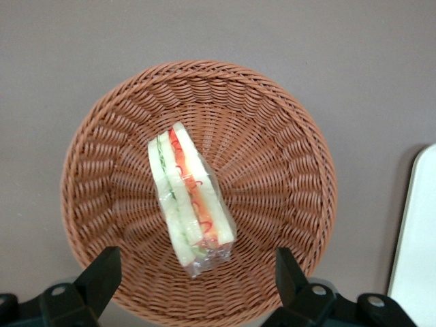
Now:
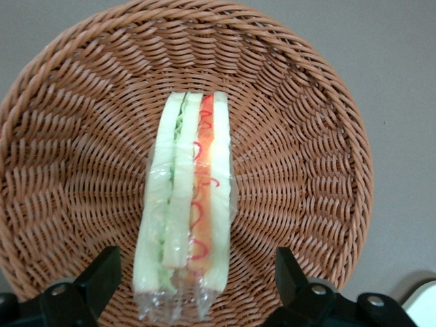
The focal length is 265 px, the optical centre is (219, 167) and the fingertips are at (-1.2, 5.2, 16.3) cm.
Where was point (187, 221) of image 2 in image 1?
[192, 214]
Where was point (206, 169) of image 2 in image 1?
[190, 178]
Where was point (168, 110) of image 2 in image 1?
[151, 154]
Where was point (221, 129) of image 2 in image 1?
[188, 147]
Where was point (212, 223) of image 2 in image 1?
[207, 207]
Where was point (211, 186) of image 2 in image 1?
[198, 186]
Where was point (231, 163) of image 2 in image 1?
[206, 165]
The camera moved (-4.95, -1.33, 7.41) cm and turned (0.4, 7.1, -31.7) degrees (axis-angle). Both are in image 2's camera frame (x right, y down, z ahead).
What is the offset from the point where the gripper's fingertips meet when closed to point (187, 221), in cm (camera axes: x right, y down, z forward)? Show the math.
In image 1: (192, 214)
Lens distortion: small
Without the rotation = (192, 214) rotated by (-0.4, -7.1, 31.7) degrees = (138, 186)
Shift in x = 138 − 187 = -49 px
Pixels from centre = 138 − 219 = -81 px
Depth = (focal length × move right − pixels from centre × move ahead) / shift = (265 × (-4.95) − (-81) × 7.41) / (-49) = (-1311.75 − (-600.21)) / (-49) = -711.54 / (-49) = 14.5 cm
Right of the camera = (x − centre x) × depth / focal length = (187 − 219) × 14.5 / 265 = -1.8 cm
Down from the camera = (y − centre y) × depth / focal length = (221 − 167) × 14.5 / 265 = 3.0 cm
Offset = (right, down, depth) − fingertips = (-1.8, 3.0, 14.5) − (-1.2, 5.2, 16.3) = (-0.6, -2.2, -1.8) cm
Would closing now pinch that exact spot? no
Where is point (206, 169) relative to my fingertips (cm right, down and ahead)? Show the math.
In image 1: (190, 178)
Lens distortion: small
Without the rotation = (190, 178) rotated by (-0.4, -7.1, 31.7) degrees = (156, 154)
Shift in x = 156 − 206 = -50 px
Pixels from centre = 156 − 219 = -63 px
Depth = (focal length × move right − pixels from centre × move ahead) / shift = (265 × (-4.95) − (-63) × 7.41) / (-50) = (-1311.75 − (-466.83)) / (-50) = -844.92 / (-50) = 16.9 cm
Right of the camera = (x − centre x) × depth / focal length = (206 − 219) × 16.9 / 265 = -0.8 cm
Down from the camera = (y − centre y) × depth / focal length = (169 − 167) × 16.9 / 265 = 0.1 cm
Offset = (right, down, depth) − fingertips = (-0.8, 0.1, 16.9) − (-1.2, 5.2, 16.3) = (0.4, -5.1, 0.6) cm
Would closing now pinch that exact spot? no
